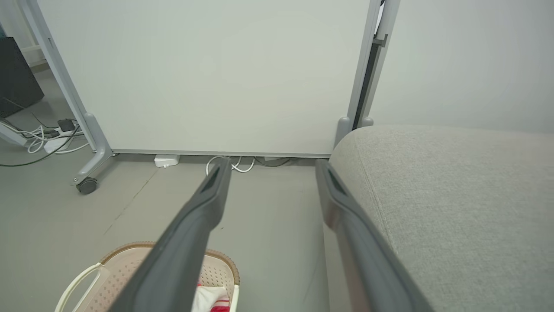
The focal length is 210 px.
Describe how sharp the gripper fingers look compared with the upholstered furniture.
The fingers look blurrier
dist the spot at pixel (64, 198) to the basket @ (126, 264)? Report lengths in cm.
54.2
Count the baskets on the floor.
There is one basket on the floor.
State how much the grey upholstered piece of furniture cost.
Can't tell from the photo
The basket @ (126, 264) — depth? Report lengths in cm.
43.4
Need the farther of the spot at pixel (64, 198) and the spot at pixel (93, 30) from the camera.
spot at pixel (64, 198)
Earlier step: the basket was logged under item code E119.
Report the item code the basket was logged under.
E119
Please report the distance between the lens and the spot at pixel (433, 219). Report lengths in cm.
24.5
